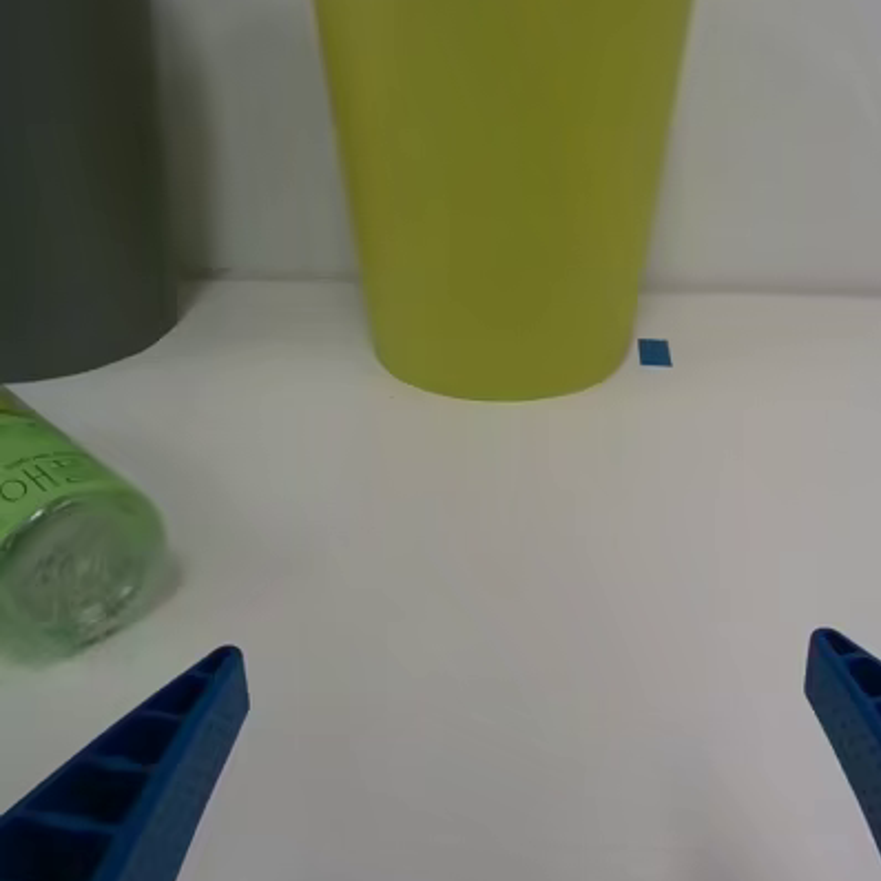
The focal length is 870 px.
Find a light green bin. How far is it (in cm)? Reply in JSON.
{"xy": [503, 156], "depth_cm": 39.9}
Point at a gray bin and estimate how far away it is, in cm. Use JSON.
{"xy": [78, 142], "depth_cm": 44.7}
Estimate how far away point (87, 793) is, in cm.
12.2
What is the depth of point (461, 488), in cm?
40.1
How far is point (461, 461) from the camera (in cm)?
42.1
